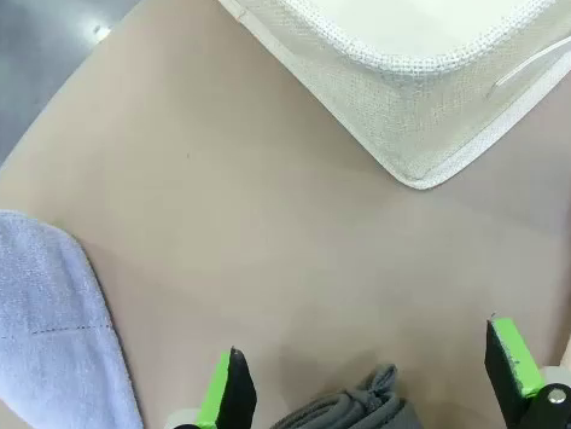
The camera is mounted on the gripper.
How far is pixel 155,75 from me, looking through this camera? about 30.4 cm
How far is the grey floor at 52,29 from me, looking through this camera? about 159.2 cm
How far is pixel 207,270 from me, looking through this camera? about 27.3 cm
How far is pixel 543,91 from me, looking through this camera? about 20.8 cm
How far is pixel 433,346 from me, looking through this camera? about 22.7 cm
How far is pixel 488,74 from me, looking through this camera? about 12.5 cm
